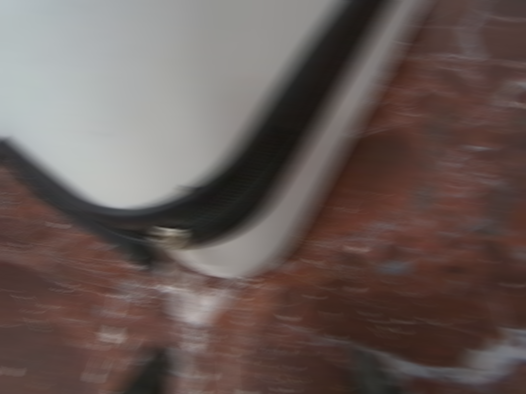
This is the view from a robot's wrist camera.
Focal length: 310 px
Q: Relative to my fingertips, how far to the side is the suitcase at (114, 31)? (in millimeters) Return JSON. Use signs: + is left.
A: {"left_mm": 32}
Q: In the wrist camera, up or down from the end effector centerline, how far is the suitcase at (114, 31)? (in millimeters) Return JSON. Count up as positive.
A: {"up_mm": 86}
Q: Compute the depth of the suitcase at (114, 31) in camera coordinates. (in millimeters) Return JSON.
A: {"estimate_mm": 72}
